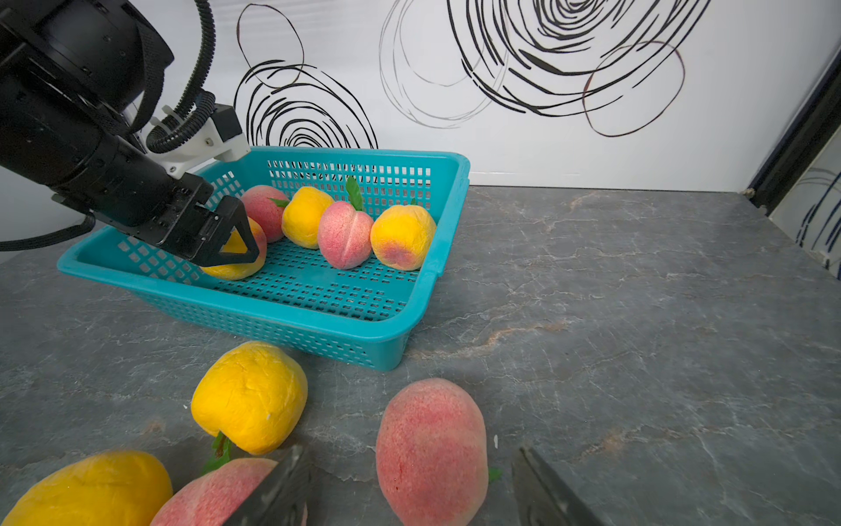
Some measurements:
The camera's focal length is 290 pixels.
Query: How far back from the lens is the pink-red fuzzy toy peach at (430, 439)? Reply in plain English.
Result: The pink-red fuzzy toy peach at (430, 439) is at a depth of 0.170 m.
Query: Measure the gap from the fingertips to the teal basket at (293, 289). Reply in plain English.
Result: From the fingertips, the distance to the teal basket at (293, 289) comes to 0.310 m.
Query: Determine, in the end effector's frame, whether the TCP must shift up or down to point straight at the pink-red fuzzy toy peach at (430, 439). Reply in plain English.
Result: In the gripper's frame, pointing straight at the pink-red fuzzy toy peach at (430, 439) requires the gripper to move down.
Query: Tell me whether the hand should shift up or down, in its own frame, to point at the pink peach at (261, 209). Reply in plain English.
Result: For pointing at the pink peach at (261, 209), the required vertical shift in the end effector's frame is down.
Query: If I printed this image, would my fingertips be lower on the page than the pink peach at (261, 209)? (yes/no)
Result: Yes.
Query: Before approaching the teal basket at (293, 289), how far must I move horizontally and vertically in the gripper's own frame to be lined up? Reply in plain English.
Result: In the gripper's own frame, pointing the fingers straight at the teal basket at (293, 289) calls for a shift of 0.153 m left and 0.104 m down.
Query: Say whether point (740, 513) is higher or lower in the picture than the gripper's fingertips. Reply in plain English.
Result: Point (740, 513) is lower in the picture.
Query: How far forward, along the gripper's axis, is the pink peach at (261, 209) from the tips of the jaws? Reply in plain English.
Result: The gripper's remaining advance to be level with the pink peach at (261, 209) is 0.317 m.
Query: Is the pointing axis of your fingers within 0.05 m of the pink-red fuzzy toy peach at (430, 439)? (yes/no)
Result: No.
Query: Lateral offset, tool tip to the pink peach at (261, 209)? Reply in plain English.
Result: The left/right gap between the gripper fingers and the pink peach at (261, 209) measures 0.209 m left.
